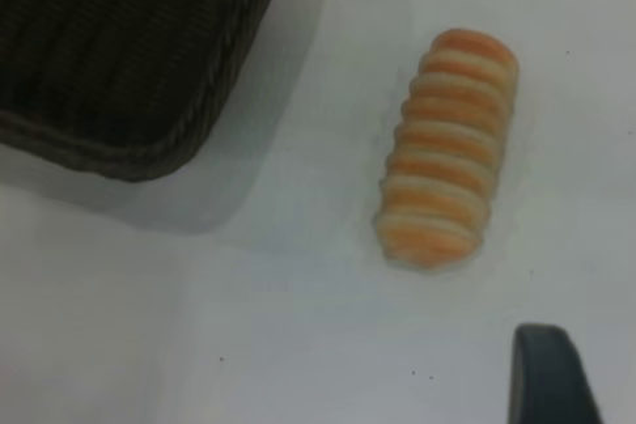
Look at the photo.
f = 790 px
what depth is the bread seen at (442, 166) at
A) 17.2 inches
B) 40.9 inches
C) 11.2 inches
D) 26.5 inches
A) 17.2 inches
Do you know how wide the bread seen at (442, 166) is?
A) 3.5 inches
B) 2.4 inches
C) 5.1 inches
B) 2.4 inches
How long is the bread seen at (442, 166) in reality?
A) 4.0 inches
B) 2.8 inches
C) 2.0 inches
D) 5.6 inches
D) 5.6 inches
